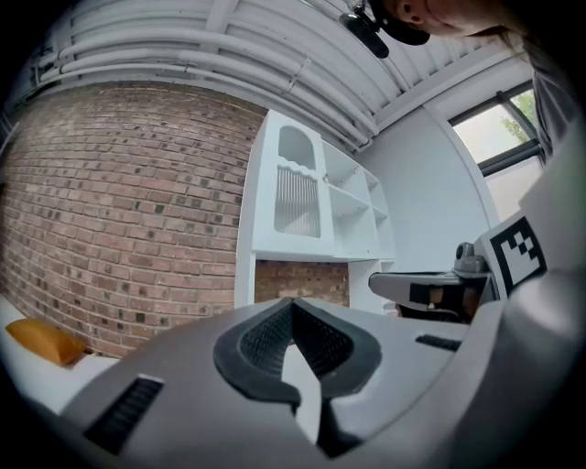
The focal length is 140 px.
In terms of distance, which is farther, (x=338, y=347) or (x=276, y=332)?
(x=276, y=332)

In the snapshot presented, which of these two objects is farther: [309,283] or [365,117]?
[365,117]

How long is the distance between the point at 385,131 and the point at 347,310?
2091 mm

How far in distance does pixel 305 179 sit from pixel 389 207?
3.875 feet

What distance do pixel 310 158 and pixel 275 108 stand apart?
948 millimetres

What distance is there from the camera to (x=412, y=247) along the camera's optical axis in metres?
1.004

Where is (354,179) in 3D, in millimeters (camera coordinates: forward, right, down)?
(916, 450, -389)

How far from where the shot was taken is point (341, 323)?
0.068 m

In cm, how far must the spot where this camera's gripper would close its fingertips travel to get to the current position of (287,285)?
66.1

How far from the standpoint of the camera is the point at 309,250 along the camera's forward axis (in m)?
0.439

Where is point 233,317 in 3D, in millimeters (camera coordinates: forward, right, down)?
(75, -37, 53)

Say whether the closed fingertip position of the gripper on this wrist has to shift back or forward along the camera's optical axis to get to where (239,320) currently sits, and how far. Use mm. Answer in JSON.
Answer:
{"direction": "back", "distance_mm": 38}

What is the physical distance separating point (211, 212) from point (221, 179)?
19.4 cm

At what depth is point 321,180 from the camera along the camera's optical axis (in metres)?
0.561

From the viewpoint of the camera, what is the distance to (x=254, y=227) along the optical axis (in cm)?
35.7

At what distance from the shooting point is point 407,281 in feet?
0.343

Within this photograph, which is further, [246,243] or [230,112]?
[230,112]

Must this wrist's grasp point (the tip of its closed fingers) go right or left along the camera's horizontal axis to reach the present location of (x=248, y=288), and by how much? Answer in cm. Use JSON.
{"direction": "left", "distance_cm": 11.9}

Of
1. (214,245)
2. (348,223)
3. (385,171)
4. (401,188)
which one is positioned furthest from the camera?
(385,171)

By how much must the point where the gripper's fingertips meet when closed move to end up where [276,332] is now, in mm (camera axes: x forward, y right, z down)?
(-27, -19, 15)

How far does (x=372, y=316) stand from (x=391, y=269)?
105.6cm

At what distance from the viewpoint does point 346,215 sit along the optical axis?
36.97 inches

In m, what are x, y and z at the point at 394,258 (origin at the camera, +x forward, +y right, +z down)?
(0.855, 0.728, 0.182)

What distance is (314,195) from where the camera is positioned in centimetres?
52.7

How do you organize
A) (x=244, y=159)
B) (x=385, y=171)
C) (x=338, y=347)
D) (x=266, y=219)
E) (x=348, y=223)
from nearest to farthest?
(x=338, y=347)
(x=266, y=219)
(x=244, y=159)
(x=348, y=223)
(x=385, y=171)

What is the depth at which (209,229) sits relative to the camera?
0.576m

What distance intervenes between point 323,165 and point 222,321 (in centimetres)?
67.1
